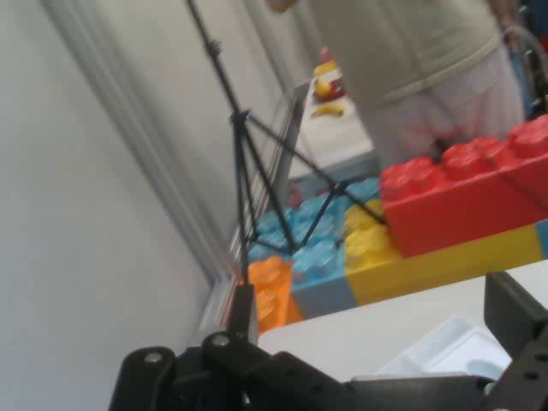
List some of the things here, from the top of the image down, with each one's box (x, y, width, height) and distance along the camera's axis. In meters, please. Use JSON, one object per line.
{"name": "black tripod stand", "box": [187, 0, 198, 284], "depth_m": 1.206}
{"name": "yellow banana", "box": [312, 103, 32, 14], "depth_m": 2.074}
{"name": "red toy block", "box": [381, 116, 167, 141], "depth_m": 1.114}
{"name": "blue toy block", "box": [347, 177, 33, 27], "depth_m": 1.509}
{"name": "blue toy block", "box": [297, 194, 38, 29], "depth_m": 1.553}
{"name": "yellow toy block", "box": [345, 200, 39, 33], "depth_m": 1.397}
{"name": "blue toy block", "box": [257, 208, 39, 27], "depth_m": 1.569}
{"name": "blue toy block", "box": [293, 214, 44, 32], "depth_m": 1.408}
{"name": "yellow toy block", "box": [345, 224, 198, 81], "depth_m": 1.241}
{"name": "blue toy block", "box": [292, 241, 65, 78], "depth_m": 1.276}
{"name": "blue toy block", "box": [247, 244, 30, 20], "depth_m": 1.453}
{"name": "orange toy block", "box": [248, 256, 44, 78], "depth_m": 1.315}
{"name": "white plastic tray", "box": [377, 317, 134, 62], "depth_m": 0.718}

